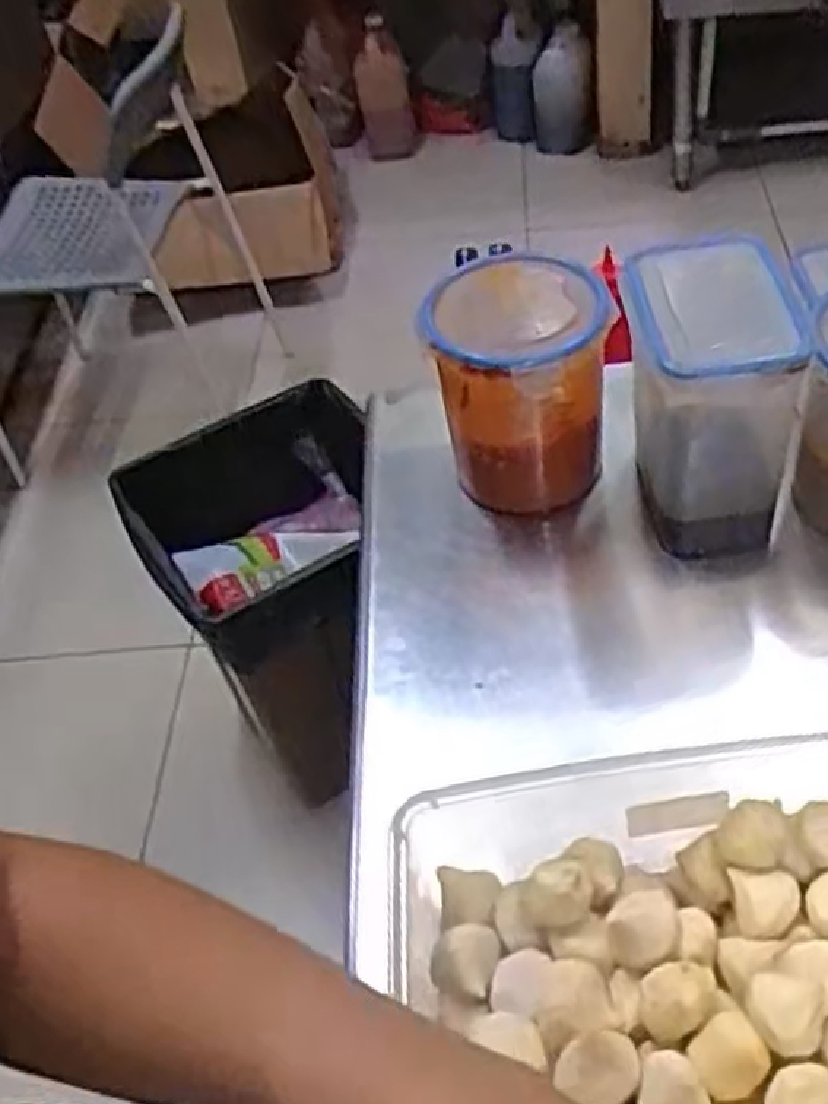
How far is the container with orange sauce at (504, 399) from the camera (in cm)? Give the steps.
Opposite edges: (516, 252), (517, 517)
True size ~ 20.8 cm
Size in the image = sqrt((517 - 516)**2 + (517 - 252)**2) = 265 px
Focal length ~ 1080 px
Depth = focal length * true size / size in the image = 1080 * 20.8 / 265 = 84.8 cm
